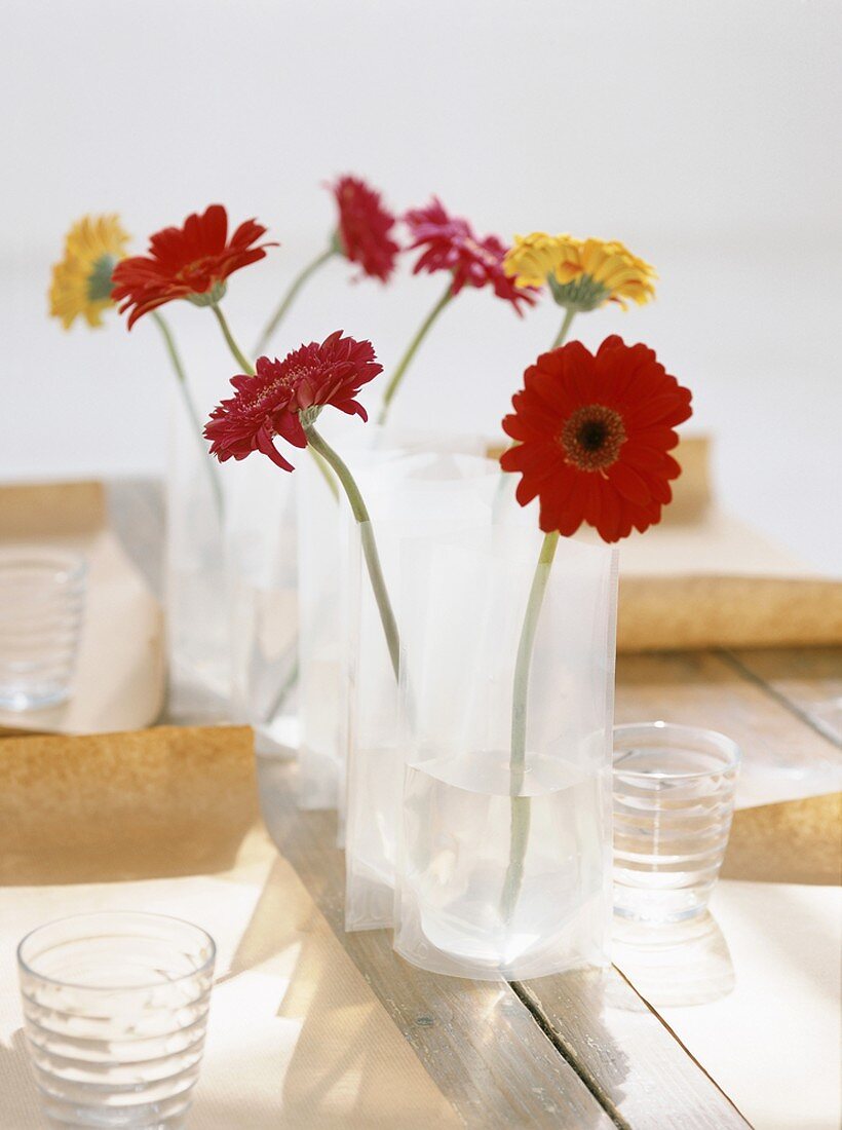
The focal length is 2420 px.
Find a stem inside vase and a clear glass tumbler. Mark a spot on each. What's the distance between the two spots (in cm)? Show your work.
Stem inside vase: at (521, 729), depth ~ 107.0 cm
Clear glass tumbler: at (671, 820), depth ~ 111.0 cm
Gap across the image ~ 8.3 cm
Depth gap = 111.0 - 107.0 = 4.0 cm
Total distance = sqrt(gap across the image**2 + depth gap**2) = sqrt(8.3**2 + 4.0**2) = 9.2 cm
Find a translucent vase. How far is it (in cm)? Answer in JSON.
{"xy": [371, 671], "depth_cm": 113.7}
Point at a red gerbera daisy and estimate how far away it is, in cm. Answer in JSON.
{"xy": [596, 438], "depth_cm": 100.6}
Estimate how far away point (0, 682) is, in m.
1.441
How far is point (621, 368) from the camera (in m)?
1.008
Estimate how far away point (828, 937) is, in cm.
112.3
